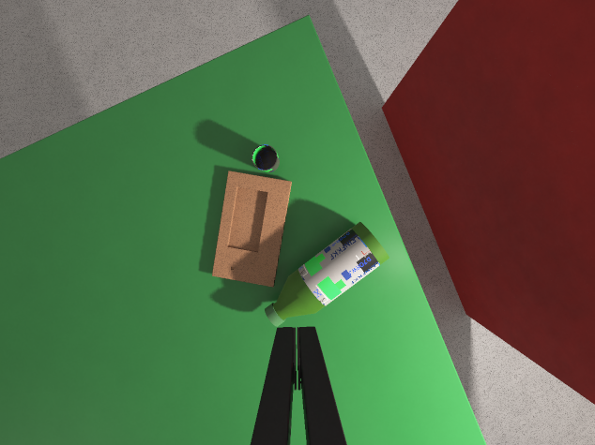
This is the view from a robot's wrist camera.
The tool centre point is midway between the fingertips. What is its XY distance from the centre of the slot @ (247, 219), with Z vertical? 9.7 centimetres.
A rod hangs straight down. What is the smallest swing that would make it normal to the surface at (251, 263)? 0 degrees.
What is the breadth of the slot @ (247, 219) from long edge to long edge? 4.5 centimetres.
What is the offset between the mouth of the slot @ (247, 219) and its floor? 0.8 centimetres.
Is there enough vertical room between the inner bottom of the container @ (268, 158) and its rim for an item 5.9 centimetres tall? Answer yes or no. No.
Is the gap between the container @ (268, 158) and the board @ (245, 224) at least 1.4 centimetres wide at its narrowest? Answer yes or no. No.
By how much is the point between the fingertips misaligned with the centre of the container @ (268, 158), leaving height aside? 14.2 centimetres.
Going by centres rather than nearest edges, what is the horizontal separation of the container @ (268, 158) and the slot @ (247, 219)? 8.8 centimetres.
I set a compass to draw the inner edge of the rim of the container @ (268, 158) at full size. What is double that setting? 3.1 centimetres.
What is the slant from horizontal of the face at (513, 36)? 90 degrees.
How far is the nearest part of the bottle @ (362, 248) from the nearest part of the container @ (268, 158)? 12.7 centimetres.
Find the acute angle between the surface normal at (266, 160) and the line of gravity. 0 degrees.
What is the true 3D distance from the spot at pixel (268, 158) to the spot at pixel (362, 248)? 18.1 centimetres.
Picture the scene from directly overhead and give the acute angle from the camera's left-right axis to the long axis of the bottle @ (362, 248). 38 degrees.
